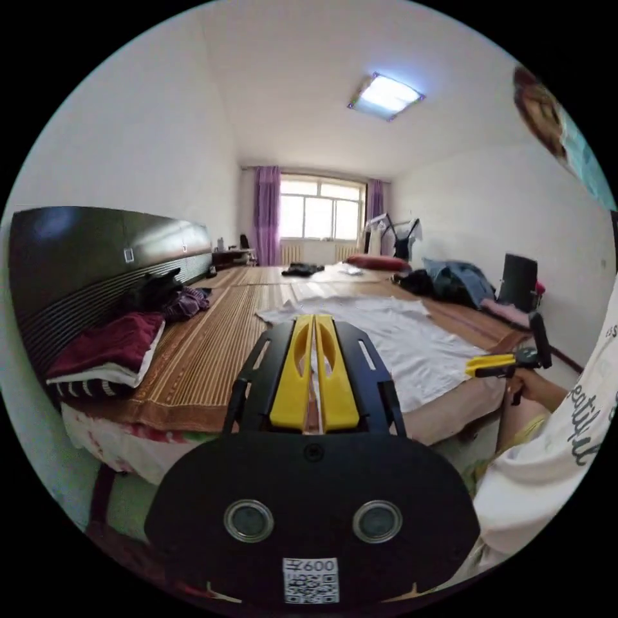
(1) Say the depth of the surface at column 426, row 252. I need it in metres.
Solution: 3.91
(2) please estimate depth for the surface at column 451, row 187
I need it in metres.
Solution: 2.77
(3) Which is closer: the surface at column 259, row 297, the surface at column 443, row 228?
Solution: surface at column 259, row 297
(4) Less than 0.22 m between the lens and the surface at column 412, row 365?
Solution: No.
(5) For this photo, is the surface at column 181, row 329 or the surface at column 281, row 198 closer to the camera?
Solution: surface at column 181, row 329
